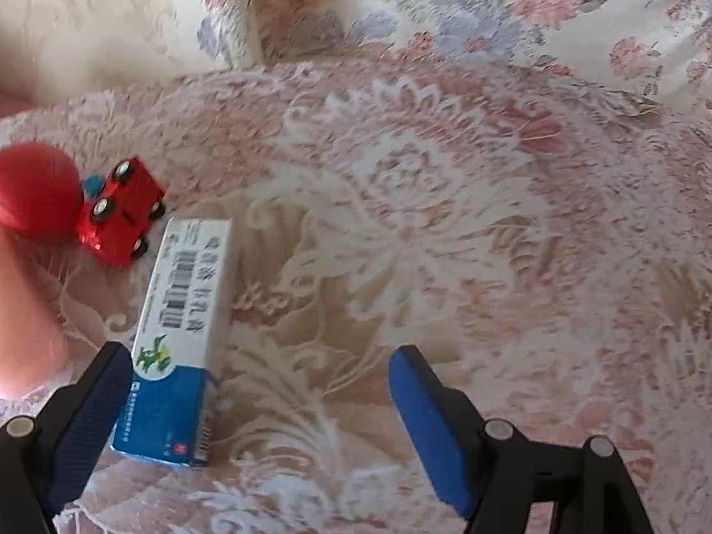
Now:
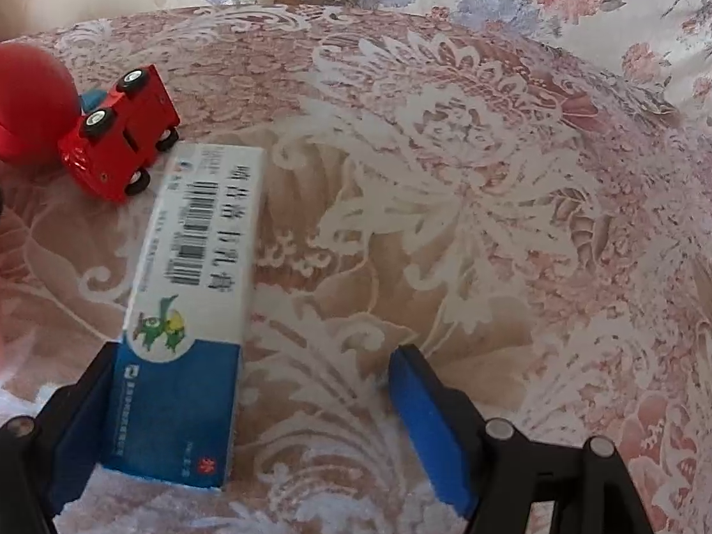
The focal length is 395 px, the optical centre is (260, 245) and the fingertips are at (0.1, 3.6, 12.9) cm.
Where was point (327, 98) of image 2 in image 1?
[293, 160]
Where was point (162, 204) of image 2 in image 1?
[157, 268]
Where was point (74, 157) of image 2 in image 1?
[89, 238]
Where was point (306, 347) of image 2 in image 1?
[267, 368]
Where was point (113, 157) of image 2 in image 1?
[117, 234]
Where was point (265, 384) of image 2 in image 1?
[237, 395]
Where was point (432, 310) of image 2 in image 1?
[369, 336]
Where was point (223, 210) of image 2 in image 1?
[199, 273]
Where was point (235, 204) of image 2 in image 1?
[208, 267]
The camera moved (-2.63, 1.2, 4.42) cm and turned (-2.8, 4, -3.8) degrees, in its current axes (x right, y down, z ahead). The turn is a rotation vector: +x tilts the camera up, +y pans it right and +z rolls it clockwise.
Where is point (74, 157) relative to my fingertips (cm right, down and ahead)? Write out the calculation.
In image 1: (89, 238)
Lens distortion: too large to triangulate
Estimated depth: about 12.8 cm
Right of the camera: about -6.7 cm
Down from the camera: about -3.2 cm
From the fingertips = (right, down, depth) - fingertips = (-6.7, -3.2, 12.8) - (0.1, 3.6, 12.9) = (-6.8, -6.8, -0.1) cm
Between the fingers? no
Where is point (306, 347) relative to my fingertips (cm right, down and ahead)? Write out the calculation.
In image 1: (267, 368)
Lens distortion: small
With the camera's turn undone = (267, 368) rotated by (2.8, -4, 3.8) degrees = (232, 347)
Shift in x = 232 - 306 = -74 px
Pixels from centre = 232 - 260 = -28 px
Depth = (focal length * move right - pixels from centre * move ahead) / shift = (395 * (-2.63) - (-28) * 4.42) / (-74) = (-1038.85 - (-123.76)) / (-74) = -915.09 / (-74) = 12.4 cm
Right of the camera = (x - centre x) * depth / focal length = (306 - 260) * 12.4 / 395 = 1.4 cm
Down from the camera = (y - centre y) * depth / focal length = (347 - 245) * 12.4 / 395 = 3.2 cm
From the fingertips = (right, down, depth) - fingertips = (1.4, 3.2, 12.4) - (0.1, 3.6, 12.9) = (1.3, -0.4, -0.5) cm
Between the fingers? yes
